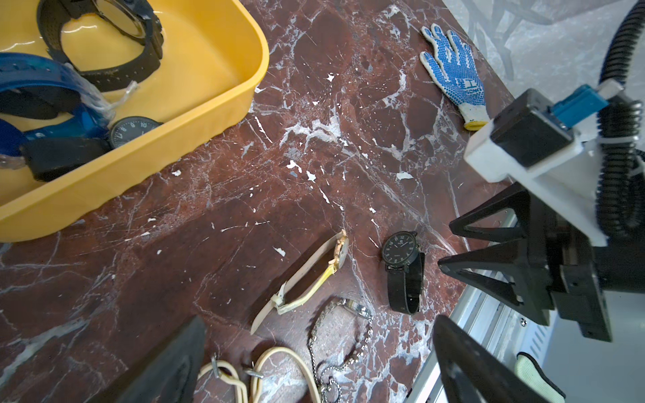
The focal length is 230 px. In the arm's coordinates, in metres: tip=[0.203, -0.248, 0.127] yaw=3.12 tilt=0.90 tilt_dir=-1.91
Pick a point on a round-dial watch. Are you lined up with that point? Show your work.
Round-dial watch: pixel (133, 126)
Going straight down, the gripper lands at: (272, 311)
Offset right in the picture ≈ -0.128 m
Offset up in the picture ≈ 0.133 m
Picture right, in the arm's axes = (cos(yaw), sin(yaw)) = (cos(3.12), sin(3.12)) = (-1.000, 0.022)
Picture up, in the arm's axes = (-sin(yaw), cos(yaw)) = (-0.022, -1.000)
Move = offset right · picture right + offset up · picture up = -0.128 · (-1.000, 0.022) + 0.133 · (-0.022, -1.000) = (0.125, -0.136) m
New position = tip + move = (0.203, -0.248) + (0.125, -0.136) = (0.328, -0.384) m
Length of the move = √(0.125² + (-0.136)²) = 0.185 m
Lined up (within 0.02 m)? 0.185 ≥ 0.02, so no
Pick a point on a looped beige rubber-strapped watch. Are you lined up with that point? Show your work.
Looped beige rubber-strapped watch: pixel (339, 239)
Going straight down, the gripper lands at: (272, 311)
Offset right in the picture ≈ 0.056 m
Offset up in the picture ≈ 0.058 m
Picture right, in the arm's axes = (cos(yaw), sin(yaw)) = (cos(3.12), sin(3.12)) = (-1.000, 0.022)
Picture up, in the arm's axes = (-sin(yaw), cos(yaw)) = (-0.022, -1.000)
Move = offset right · picture right + offset up · picture up = 0.056 · (-1.000, 0.022) + 0.058 · (-0.022, -1.000) = (-0.057, -0.057) m
New position = tip + move = (0.203, -0.248) + (-0.057, -0.057) = (0.146, -0.305) m
Length of the move = √((-0.057)² + (-0.057)²) = 0.081 m
Lined up (within 0.02 m)? 0.081 ≥ 0.02, so no
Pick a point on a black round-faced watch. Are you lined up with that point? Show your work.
Black round-faced watch: pixel (404, 259)
Going straight down, the gripper lands at: (272, 311)
Offset right in the picture ≈ 0.124 m
Offset up in the picture ≈ 0.043 m
Picture right, in the arm's axes = (cos(yaw), sin(yaw)) = (cos(3.12), sin(3.12)) = (-1.000, 0.022)
Picture up, in the arm's axes = (-sin(yaw), cos(yaw)) = (-0.022, -1.000)
Move = offset right · picture right + offset up · picture up = 0.124 · (-1.000, 0.022) + 0.043 · (-0.022, -1.000) = (-0.125, -0.040) m
New position = tip + move = (0.203, -0.248) + (-0.125, -0.040) = (0.078, -0.288) m
Length of the move = √((-0.125)² + (-0.040)²) = 0.131 m
Lined up (within 0.02 m)? 0.131 ≥ 0.02, so no
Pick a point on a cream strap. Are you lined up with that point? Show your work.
Cream strap: pixel (231, 379)
Going straight down, the gripper lands at: (272, 311)
Offset right in the picture ≈ -0.028 m
Offset up in the picture ≈ -0.041 m
Picture right, in the arm's axes = (cos(yaw), sin(yaw)) = (cos(3.12), sin(3.12)) = (-1.000, 0.022)
Picture up, in the arm's axes = (-sin(yaw), cos(yaw)) = (-0.022, -1.000)
Move = offset right · picture right + offset up · picture up = -0.028 · (-1.000, 0.022) + (-0.041) · (-0.022, -1.000) = (0.029, 0.040) m
New position = tip + move = (0.203, -0.248) + (0.029, 0.040) = (0.232, -0.208) m
Length of the move = √(0.029² + 0.040²) = 0.049 m
Lined up (within 0.02 m)? 0.049 ≥ 0.02, so no
